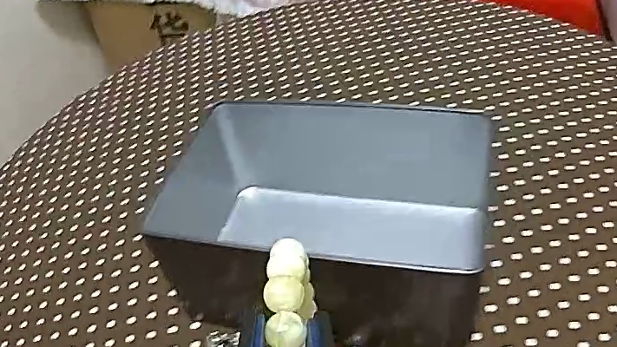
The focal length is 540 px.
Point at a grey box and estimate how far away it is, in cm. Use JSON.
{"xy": [334, 193], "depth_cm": 30.5}
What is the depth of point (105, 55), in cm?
124.6
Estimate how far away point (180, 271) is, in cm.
23.5
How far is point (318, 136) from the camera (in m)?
0.277
